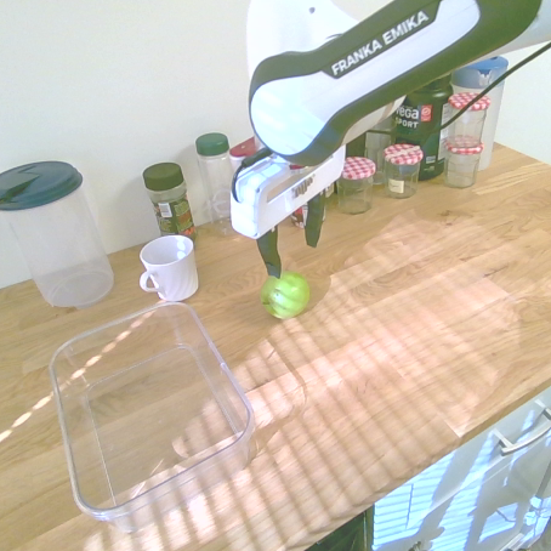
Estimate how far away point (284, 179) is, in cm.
57.0
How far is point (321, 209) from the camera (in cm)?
68.4
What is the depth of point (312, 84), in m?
0.38
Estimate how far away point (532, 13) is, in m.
0.30
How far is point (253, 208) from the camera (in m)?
0.54
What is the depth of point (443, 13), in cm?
31.3
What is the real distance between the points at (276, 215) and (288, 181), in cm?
4.4
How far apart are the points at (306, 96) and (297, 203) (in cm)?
23.9
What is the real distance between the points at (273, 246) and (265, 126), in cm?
22.7
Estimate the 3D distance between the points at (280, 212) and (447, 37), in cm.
31.6
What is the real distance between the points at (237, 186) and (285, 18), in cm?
17.5
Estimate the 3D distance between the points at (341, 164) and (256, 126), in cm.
26.2
